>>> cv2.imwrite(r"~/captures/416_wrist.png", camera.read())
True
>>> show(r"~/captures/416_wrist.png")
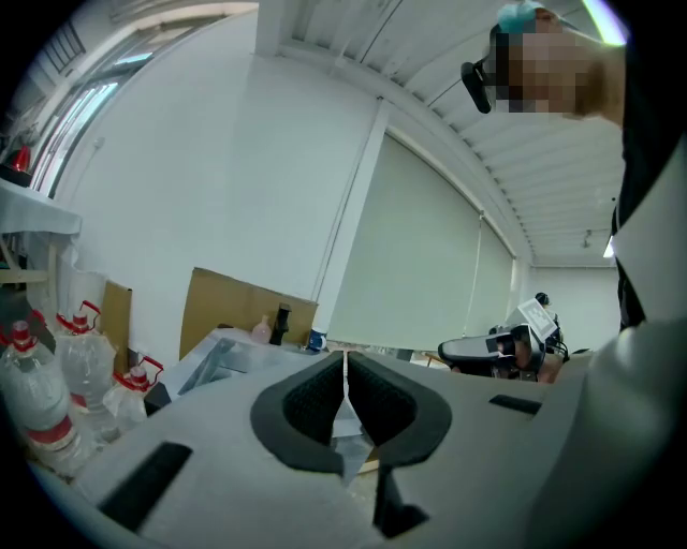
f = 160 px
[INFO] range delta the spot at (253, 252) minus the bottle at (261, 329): 10.4 cm
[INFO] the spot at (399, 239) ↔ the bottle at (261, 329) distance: 110.7 cm
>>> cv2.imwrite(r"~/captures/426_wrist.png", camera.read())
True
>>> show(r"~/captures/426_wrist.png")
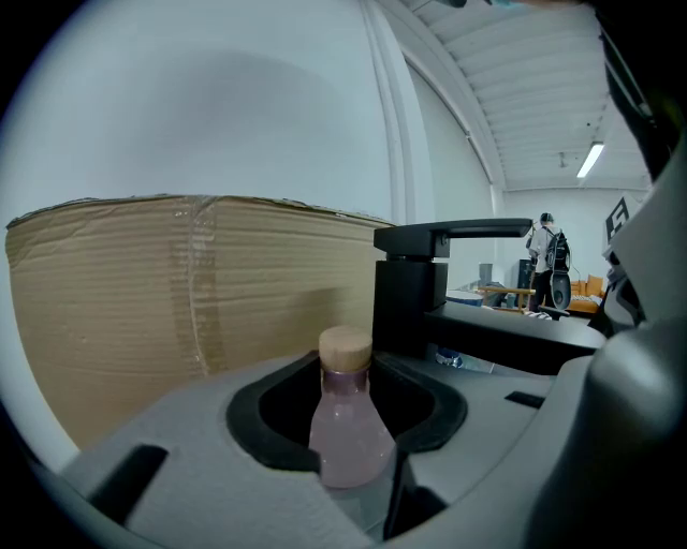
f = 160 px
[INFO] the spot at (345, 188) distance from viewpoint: 21.8 cm
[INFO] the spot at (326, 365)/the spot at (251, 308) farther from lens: The spot at (251, 308)
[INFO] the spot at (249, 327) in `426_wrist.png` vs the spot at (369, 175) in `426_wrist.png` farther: The spot at (369, 175) in `426_wrist.png`
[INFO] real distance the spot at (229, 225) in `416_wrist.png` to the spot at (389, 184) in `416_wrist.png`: 116.7 cm
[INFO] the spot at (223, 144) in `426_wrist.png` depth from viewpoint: 12.2 cm
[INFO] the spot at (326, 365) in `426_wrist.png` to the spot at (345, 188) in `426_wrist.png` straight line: 22.0 cm
